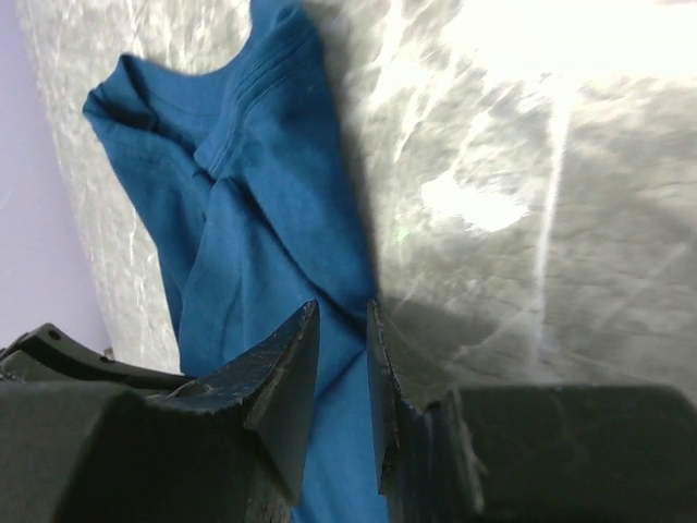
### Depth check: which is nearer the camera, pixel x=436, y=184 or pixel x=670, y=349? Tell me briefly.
Looking at pixel x=436, y=184 and pixel x=670, y=349, the camera sits closer to pixel x=670, y=349.

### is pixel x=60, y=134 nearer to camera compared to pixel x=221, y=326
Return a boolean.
false

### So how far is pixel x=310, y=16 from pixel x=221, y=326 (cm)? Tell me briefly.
The vector from pixel x=310, y=16 to pixel x=221, y=326 has a length of 15.2 cm.

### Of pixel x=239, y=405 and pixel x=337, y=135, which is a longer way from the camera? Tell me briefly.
Between pixel x=239, y=405 and pixel x=337, y=135, the more distant from the lens is pixel x=337, y=135.

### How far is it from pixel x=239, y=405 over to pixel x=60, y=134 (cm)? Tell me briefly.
The real-world distance between pixel x=239, y=405 and pixel x=60, y=134 is approximately 52.5 cm.

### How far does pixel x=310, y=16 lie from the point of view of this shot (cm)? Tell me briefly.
From where the picture was taken, pixel x=310, y=16 is about 13.2 cm away.

